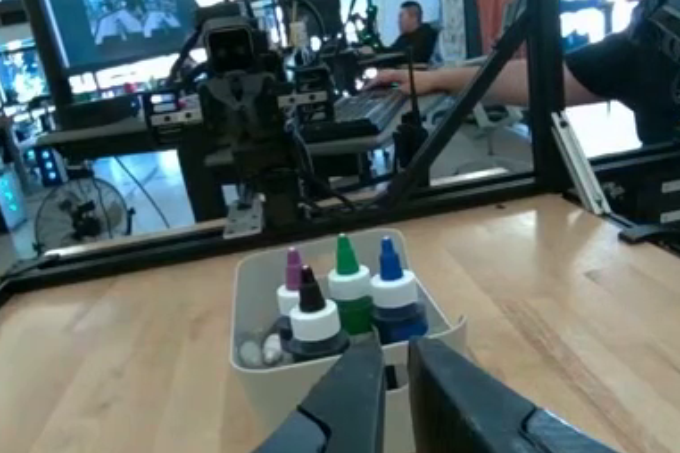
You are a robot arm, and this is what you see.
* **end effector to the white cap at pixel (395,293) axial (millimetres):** 209
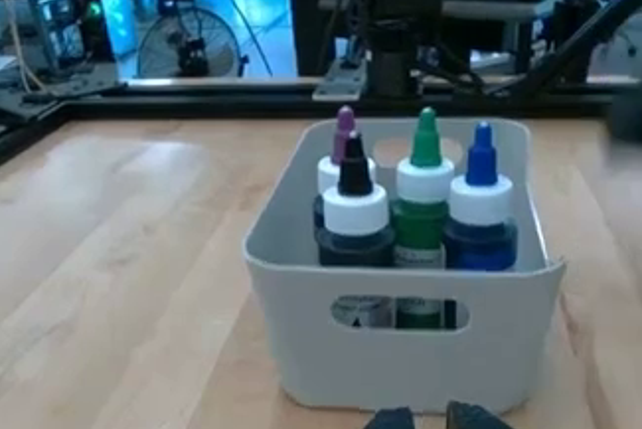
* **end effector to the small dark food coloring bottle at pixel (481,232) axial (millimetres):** 170
